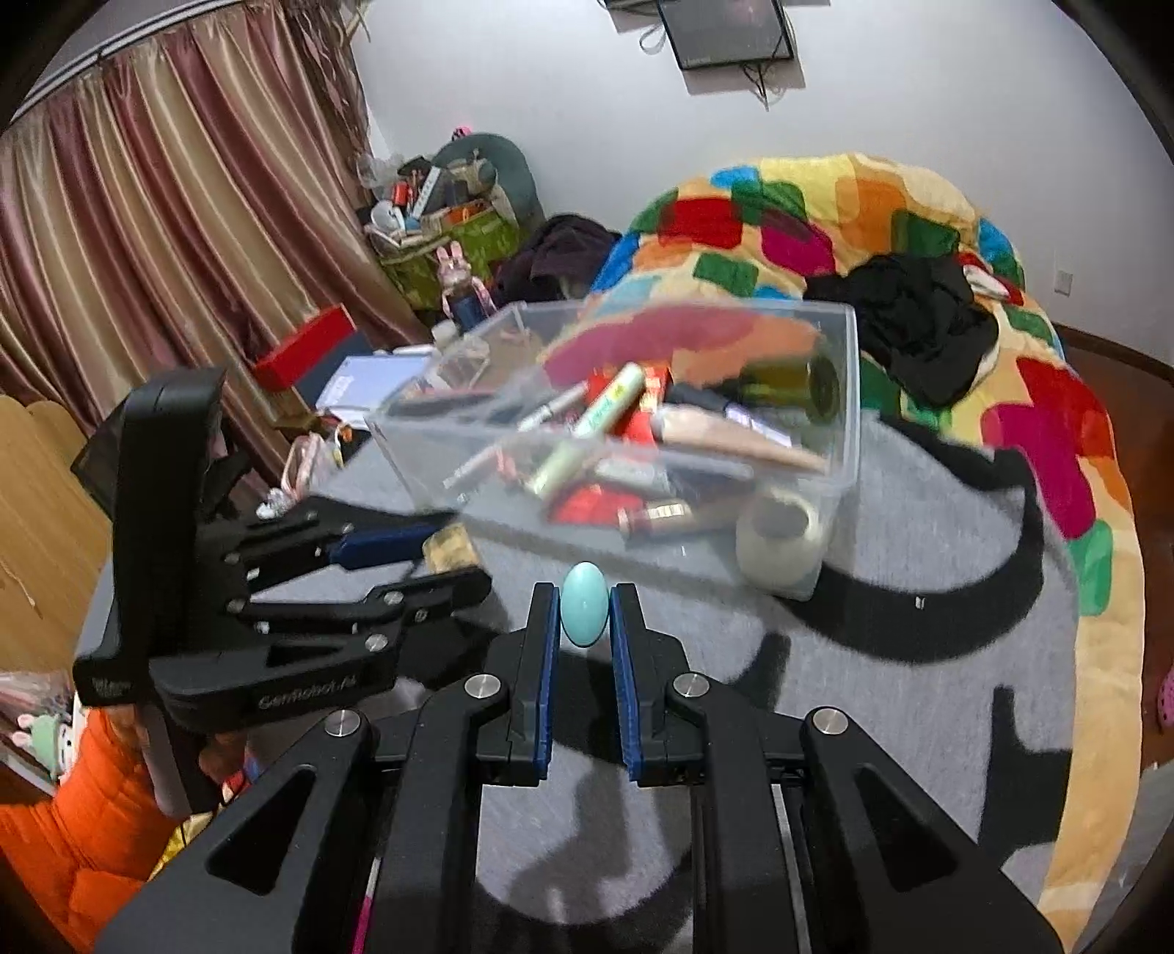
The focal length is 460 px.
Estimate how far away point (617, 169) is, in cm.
144.0
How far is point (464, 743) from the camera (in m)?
0.063
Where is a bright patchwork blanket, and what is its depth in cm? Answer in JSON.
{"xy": [808, 220], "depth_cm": 62.6}
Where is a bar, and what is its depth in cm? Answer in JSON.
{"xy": [448, 547], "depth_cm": 20.7}
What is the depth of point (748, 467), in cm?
14.4
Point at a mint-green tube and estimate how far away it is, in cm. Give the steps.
Pixel: (585, 604)
Edge pixels: (584, 562), (584, 648)
Span in the image = 648 - 562 = 86 px
Physical span ≈ 2.4 cm
Distance from the camera = focal length × physical span / span in the image = 460 × 2.4 / 86 = 12.8 cm
